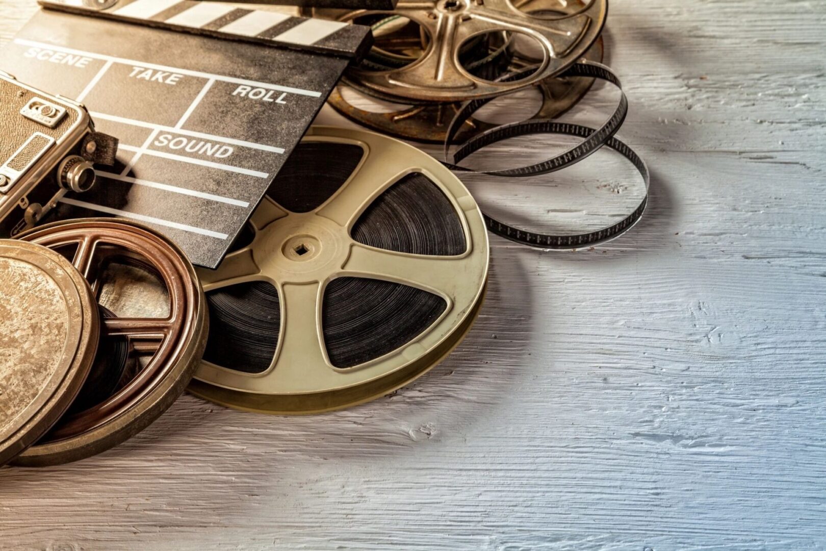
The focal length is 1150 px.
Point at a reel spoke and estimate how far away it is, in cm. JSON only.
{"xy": [407, 269], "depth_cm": 64.7}
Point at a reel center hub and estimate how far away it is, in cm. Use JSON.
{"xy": [302, 248], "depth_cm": 65.8}
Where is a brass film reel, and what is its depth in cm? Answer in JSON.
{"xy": [335, 273], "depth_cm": 64.4}
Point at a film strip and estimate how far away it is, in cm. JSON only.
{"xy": [555, 161], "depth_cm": 69.9}
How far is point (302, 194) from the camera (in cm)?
68.6
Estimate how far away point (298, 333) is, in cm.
62.1
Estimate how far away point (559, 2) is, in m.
0.798
